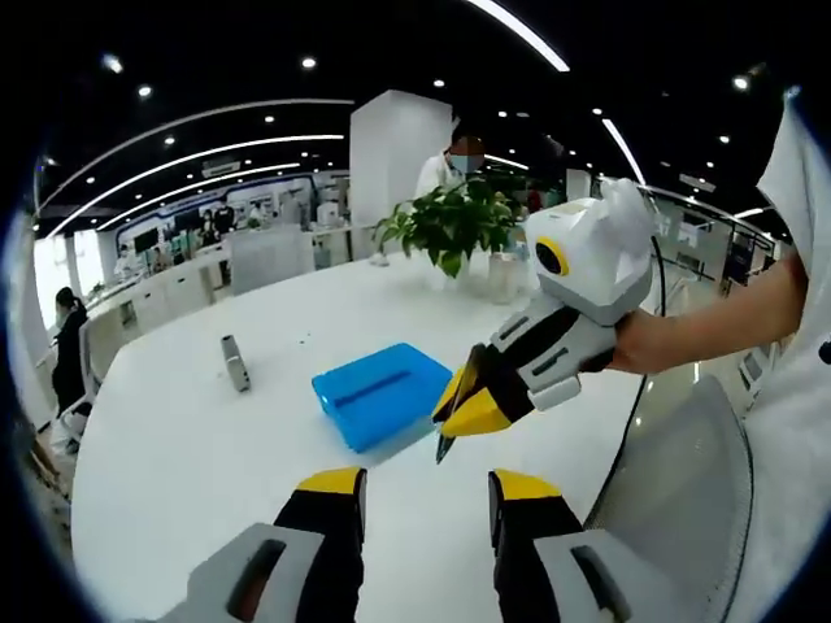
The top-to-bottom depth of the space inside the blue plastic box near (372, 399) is 0.049 m.
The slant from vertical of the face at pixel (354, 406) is 87°.
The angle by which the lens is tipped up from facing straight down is 66°.
